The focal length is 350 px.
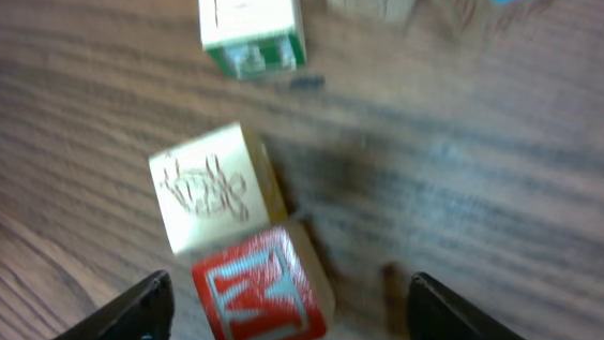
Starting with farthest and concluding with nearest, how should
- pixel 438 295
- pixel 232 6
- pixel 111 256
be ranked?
pixel 111 256 > pixel 232 6 > pixel 438 295

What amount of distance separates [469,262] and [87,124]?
153 mm

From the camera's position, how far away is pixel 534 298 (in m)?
0.109

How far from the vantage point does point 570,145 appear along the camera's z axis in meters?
0.112

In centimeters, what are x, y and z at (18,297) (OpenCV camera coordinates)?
(-11.5, 5.2, 13.6)

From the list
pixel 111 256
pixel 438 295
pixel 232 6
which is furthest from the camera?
pixel 111 256

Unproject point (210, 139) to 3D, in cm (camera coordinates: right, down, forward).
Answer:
(-2.6, -0.9, 9.9)

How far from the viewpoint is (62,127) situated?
0.141 meters

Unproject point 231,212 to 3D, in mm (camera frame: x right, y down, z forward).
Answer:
(-19, 12, 95)

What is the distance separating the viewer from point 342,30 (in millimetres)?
127

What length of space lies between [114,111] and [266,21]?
0.079 metres

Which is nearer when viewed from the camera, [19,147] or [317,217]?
[317,217]

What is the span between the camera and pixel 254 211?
0.095 m

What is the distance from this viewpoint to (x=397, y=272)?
0.116 metres

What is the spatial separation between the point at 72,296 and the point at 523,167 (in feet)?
0.557

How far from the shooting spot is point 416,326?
9.1 centimetres

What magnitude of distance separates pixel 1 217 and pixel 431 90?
17.9cm

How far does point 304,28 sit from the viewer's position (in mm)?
129

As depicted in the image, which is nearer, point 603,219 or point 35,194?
point 603,219

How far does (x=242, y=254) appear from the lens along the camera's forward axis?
0.306 ft

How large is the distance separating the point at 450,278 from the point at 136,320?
0.302 ft

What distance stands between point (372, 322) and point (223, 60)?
9.9 cm
